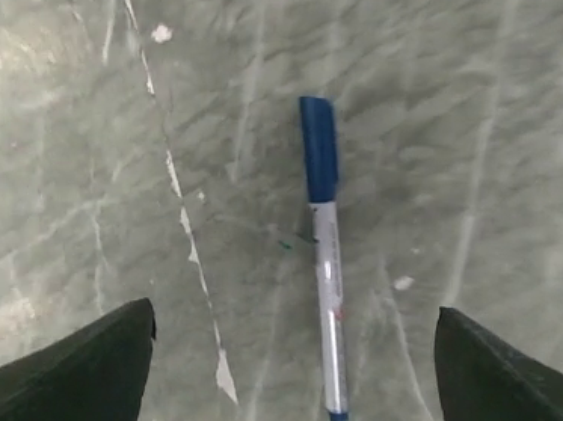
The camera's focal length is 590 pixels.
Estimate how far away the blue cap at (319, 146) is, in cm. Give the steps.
True size: about 4.1 cm
Edges: (315, 97), (324, 201)
Size in the image = sqrt((324 - 315)^2 + (201 - 97)^2) = 104 px
Distance = focal length * true size / size in the image = 590 * 4.1 / 104 = 23.3 cm
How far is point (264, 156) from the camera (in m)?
0.236
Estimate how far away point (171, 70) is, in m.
0.220
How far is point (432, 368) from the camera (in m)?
0.279
